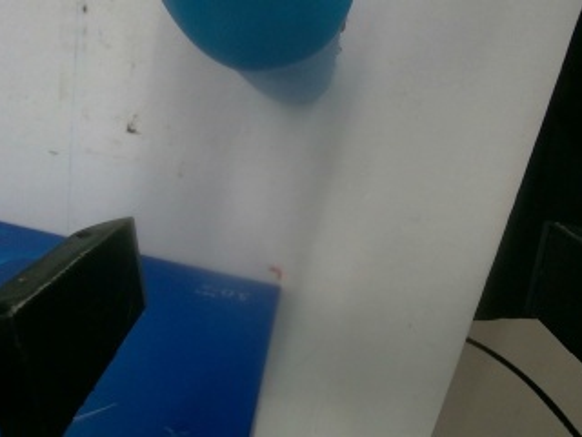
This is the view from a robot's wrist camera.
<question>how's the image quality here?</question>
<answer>it's a bit soft and grainy, with dull, muted lighting.</answer>
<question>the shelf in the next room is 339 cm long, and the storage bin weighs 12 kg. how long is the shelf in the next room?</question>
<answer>the shelf in the next room is 339 cm long.</answer>
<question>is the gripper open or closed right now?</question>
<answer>it's open</answer>
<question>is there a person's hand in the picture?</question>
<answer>no</answer>
<question>What distance separates the spot at (184, 355) from the camera? Measure in m. Number only.</question>
<answer>0.189</answer>
